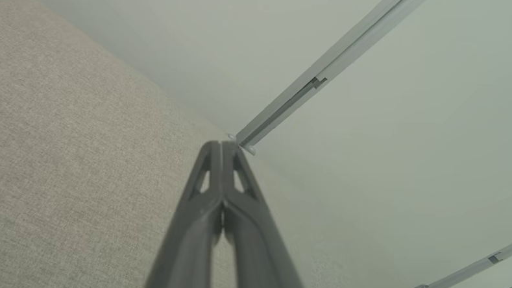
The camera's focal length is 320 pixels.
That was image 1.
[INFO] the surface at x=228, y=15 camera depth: 644 millimetres.
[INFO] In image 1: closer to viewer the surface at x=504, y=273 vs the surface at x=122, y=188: The surface at x=122, y=188.
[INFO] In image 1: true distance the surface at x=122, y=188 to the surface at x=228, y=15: 502 millimetres.
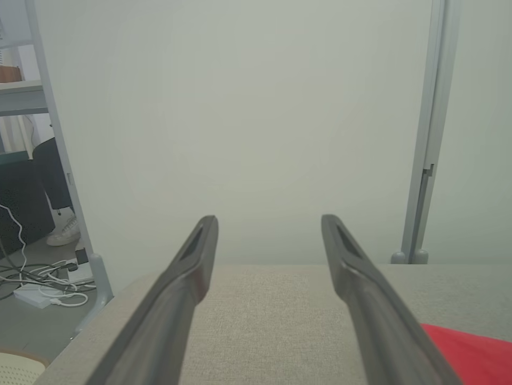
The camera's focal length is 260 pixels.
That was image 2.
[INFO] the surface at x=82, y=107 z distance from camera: 716 millimetres.
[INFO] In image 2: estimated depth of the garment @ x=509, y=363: 200 millimetres.
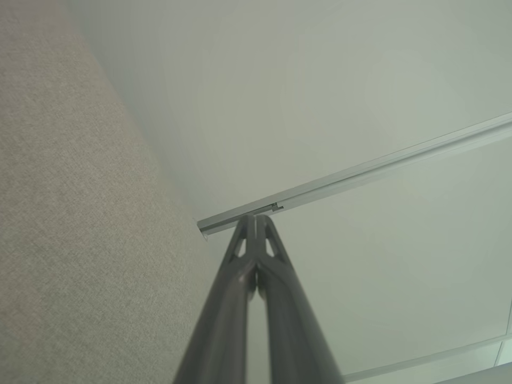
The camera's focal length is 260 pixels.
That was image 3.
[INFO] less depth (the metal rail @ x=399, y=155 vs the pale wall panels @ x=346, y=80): The pale wall panels.
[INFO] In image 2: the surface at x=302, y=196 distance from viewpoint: 719 millimetres.
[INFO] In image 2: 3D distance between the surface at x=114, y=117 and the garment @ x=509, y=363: 866 millimetres.
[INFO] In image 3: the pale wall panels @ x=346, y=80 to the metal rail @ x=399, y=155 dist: 264 millimetres.
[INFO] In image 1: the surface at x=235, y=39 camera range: 676 millimetres.
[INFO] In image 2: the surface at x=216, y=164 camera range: 722 millimetres.
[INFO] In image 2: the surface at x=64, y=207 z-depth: 1569 millimetres.
